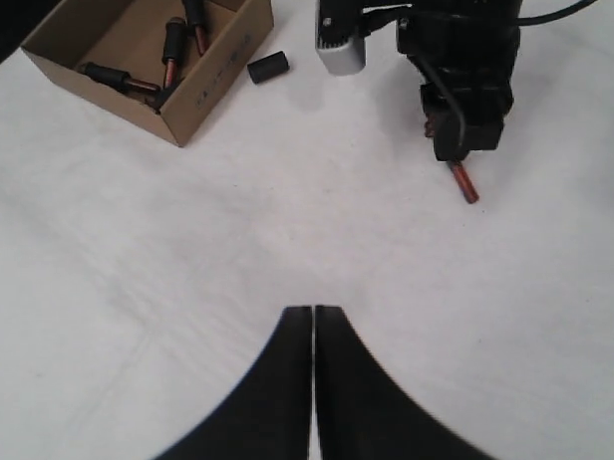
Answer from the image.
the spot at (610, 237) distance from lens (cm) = 35.5
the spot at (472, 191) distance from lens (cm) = 36.9
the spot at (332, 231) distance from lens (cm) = 37.5
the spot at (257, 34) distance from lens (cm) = 42.9
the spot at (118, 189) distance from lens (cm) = 40.2
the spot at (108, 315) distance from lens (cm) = 36.5
